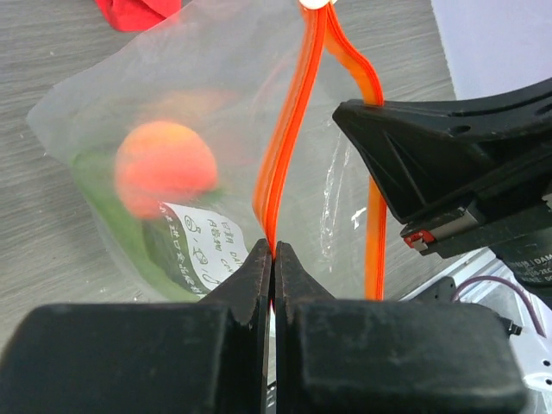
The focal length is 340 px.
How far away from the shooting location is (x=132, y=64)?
36.7cm

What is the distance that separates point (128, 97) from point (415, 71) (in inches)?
17.44

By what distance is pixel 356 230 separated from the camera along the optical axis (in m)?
0.490

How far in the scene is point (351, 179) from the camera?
0.488 meters

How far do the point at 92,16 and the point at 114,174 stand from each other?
16.7 cm

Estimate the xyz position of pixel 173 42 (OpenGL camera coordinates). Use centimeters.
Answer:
(-11.9, 19.2, -38.8)

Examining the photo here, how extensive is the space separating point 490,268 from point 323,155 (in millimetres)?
409

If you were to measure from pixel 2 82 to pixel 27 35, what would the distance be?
0.052 metres

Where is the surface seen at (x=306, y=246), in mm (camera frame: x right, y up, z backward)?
(40, -51, -454)

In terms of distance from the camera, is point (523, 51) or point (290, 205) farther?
point (523, 51)

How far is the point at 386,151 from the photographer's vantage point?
7.60 inches

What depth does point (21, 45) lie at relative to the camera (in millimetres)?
323

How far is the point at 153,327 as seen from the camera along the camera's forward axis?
0.106ft

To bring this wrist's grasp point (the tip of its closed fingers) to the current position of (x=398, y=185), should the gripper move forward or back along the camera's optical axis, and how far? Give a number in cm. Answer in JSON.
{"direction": "forward", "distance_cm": 5.0}

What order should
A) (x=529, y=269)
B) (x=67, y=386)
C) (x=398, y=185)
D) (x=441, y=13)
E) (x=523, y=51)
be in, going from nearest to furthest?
(x=67, y=386)
(x=529, y=269)
(x=398, y=185)
(x=523, y=51)
(x=441, y=13)

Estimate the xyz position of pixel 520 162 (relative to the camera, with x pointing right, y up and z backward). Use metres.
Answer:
(0.095, 0.018, -0.130)

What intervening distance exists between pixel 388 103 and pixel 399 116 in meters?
0.019

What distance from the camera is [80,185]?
0.341 metres

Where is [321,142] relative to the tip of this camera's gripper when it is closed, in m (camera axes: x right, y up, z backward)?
(0.064, 0.108, -0.318)

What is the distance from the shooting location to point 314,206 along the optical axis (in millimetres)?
460

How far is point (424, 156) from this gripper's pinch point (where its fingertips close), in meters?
0.094

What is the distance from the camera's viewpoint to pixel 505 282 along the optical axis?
624 mm

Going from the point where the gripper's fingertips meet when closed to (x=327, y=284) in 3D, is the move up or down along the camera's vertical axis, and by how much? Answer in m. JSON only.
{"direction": "down", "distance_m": 0.087}

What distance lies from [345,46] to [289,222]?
29.4 cm

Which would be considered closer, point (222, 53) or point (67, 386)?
point (67, 386)

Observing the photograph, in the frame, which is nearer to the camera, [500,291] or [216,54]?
[216,54]

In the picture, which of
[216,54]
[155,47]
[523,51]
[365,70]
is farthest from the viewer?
[523,51]
